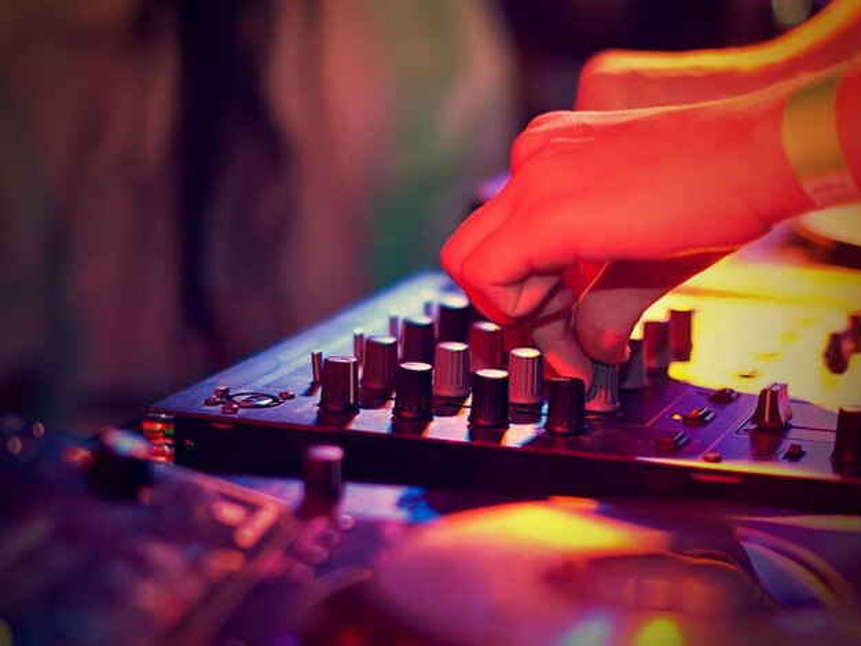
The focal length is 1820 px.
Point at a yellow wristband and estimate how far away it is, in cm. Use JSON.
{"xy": [817, 145], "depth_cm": 82.6}
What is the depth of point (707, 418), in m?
0.952
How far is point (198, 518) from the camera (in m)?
0.737
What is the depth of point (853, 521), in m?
0.834
